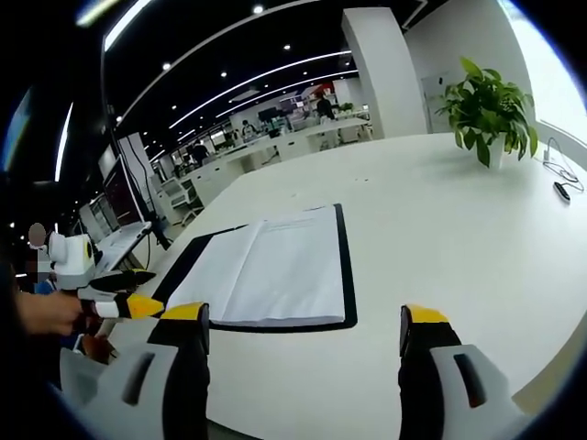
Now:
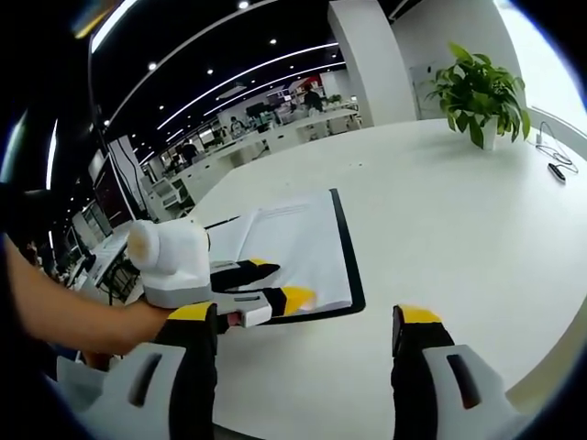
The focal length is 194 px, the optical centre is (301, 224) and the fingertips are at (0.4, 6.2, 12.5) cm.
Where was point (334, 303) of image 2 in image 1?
[329, 317]
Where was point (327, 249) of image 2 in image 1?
[327, 264]
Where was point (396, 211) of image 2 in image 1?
[397, 229]
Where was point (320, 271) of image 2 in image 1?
[319, 284]
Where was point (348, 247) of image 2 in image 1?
[347, 263]
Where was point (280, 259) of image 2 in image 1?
[281, 271]
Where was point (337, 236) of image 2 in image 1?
[336, 252]
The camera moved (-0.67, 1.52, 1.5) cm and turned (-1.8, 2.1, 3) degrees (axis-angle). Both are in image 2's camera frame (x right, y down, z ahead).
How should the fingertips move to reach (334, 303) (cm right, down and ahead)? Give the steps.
In image 1: (329, 317)
Lens distortion: small
With the camera's turn undone = (329, 317) rotated by (1.8, -2.1, -3) degrees = (326, 308)
Disparity in x = 326 − 334 = -8 px, too small to triangulate
Depth by eye ≈ 20.9 cm
Right of the camera ≈ 3.9 cm
Down from the camera ≈ 9.2 cm
From the fingertips = (right, down, depth) − fingertips = (3.9, 9.2, 20.9) − (0.4, 6.2, 12.5) = (3.5, 3.0, 8.4) cm
Would the fingertips close on that exact spot? no
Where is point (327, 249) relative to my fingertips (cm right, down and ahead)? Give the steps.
In image 1: (327, 264)
Lens distortion: small
With the camera's turn undone = (327, 264) rotated by (1.8, -2.1, -3) degrees = (322, 256)
Disparity in y = 256 − 249 = 7 px, too small to triangulate
Depth by eye ≈ 28.5 cm
Right of the camera ≈ 4.0 cm
Down from the camera ≈ 3.8 cm
From the fingertips = (right, down, depth) − fingertips = (4.0, 3.8, 28.5) − (0.4, 6.2, 12.5) = (3.6, -2.4, 16.0) cm
Would the fingertips close on that exact spot? no
